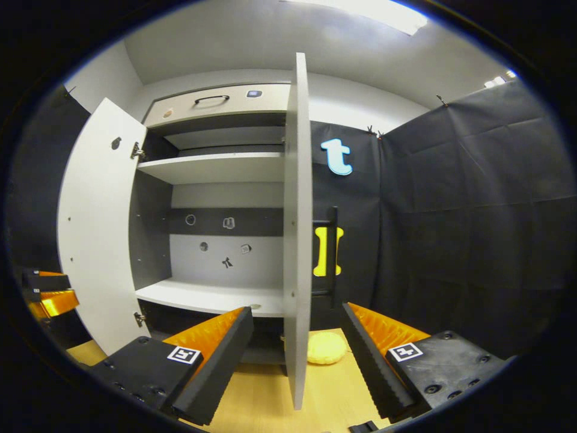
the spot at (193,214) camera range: 669 millimetres
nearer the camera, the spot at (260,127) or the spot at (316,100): the spot at (260,127)
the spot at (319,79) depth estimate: 1486 millimetres
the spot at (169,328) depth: 504 millimetres
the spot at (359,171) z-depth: 1060 millimetres
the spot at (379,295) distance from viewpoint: 912 millimetres
